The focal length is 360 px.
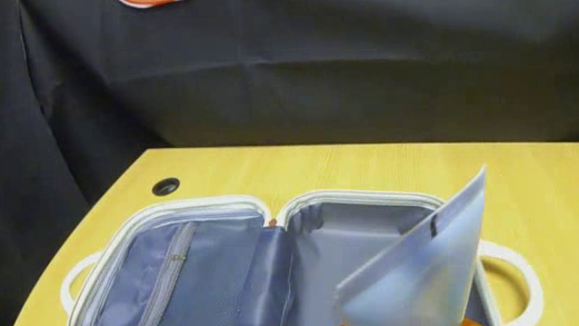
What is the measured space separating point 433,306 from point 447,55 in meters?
0.506

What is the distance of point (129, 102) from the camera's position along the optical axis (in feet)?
2.236

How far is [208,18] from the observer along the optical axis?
0.555 m

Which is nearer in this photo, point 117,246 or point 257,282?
point 257,282

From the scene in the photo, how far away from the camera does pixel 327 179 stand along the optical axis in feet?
1.812

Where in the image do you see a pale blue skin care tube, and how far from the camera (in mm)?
[418, 290], 79 mm

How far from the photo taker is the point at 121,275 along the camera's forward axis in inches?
13.97

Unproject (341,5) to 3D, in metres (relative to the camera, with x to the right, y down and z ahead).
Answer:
(0.062, -0.273, 0.488)

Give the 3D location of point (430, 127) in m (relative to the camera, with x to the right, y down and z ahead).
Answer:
(0.238, -0.071, 0.563)

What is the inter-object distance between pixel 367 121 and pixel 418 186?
0.162m

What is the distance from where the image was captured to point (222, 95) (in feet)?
2.043

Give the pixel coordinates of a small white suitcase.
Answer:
(85, 299)

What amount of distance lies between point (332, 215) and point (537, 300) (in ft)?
0.850

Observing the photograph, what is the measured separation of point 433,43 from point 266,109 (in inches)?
12.11

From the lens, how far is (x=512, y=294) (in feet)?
0.956

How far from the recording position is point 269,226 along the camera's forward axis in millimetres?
380

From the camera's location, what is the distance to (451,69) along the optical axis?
49.2cm

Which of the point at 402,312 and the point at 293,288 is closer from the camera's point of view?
the point at 402,312

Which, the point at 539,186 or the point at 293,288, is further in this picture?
the point at 539,186
